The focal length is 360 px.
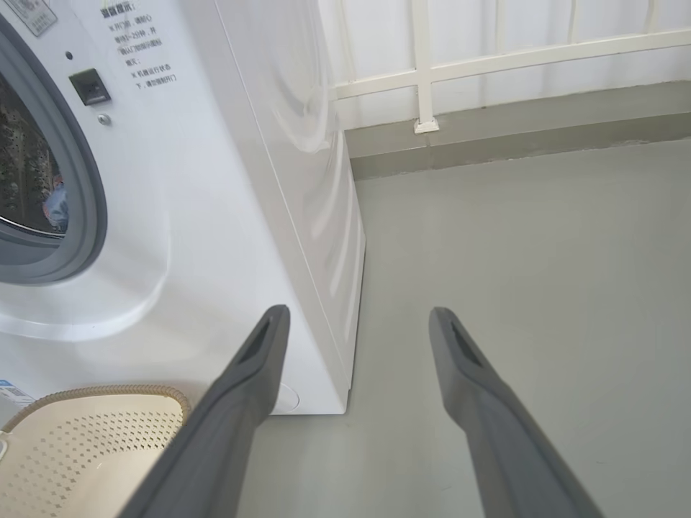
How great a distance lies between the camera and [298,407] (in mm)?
471

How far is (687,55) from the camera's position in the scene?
871 mm

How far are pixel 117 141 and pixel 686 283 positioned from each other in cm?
74.7

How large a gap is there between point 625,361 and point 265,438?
495mm

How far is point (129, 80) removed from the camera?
0.216 meters

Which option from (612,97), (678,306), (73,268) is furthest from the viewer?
(612,97)

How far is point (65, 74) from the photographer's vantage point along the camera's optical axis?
23.6 cm

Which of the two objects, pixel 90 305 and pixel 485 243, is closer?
pixel 90 305

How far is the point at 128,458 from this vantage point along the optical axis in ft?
1.698

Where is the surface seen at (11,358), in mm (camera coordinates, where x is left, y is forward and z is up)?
(452, 464, -135)

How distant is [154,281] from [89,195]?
0.097 m

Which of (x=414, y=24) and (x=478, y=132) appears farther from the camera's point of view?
(x=478, y=132)

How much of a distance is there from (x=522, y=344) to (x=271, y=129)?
448mm

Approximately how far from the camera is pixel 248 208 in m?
0.271

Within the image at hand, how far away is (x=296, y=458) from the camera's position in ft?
1.519

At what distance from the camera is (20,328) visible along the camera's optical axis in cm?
42.6

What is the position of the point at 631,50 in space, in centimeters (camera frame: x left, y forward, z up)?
(-69.4, 81.6, 50.7)

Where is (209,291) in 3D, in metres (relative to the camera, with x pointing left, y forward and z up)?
(0.128, 0.336, -0.030)

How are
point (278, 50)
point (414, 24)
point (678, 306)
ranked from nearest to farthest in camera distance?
point (278, 50), point (678, 306), point (414, 24)

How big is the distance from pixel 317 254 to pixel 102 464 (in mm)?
473

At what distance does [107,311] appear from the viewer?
0.399 m

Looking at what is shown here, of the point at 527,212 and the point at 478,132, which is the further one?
the point at 478,132

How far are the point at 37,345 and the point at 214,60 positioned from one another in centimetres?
44.2
